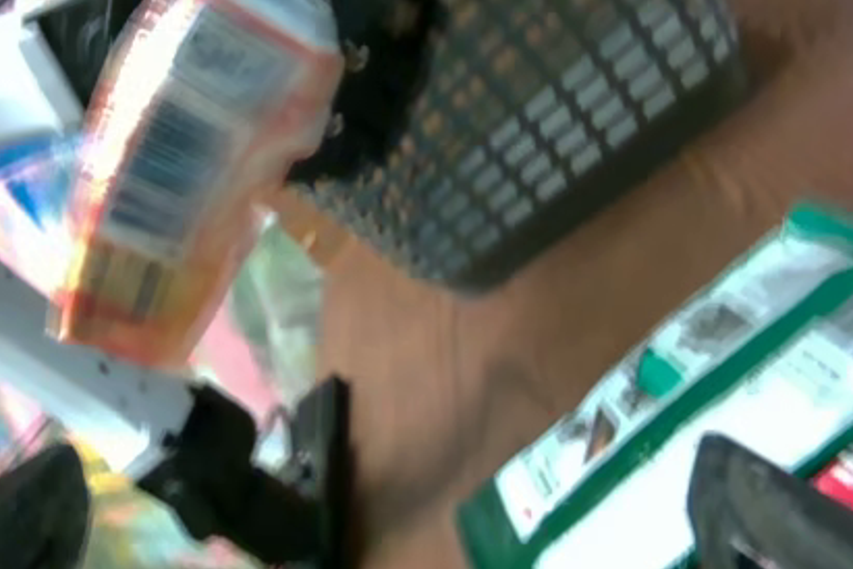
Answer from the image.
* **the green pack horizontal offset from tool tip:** right: 23.0 cm
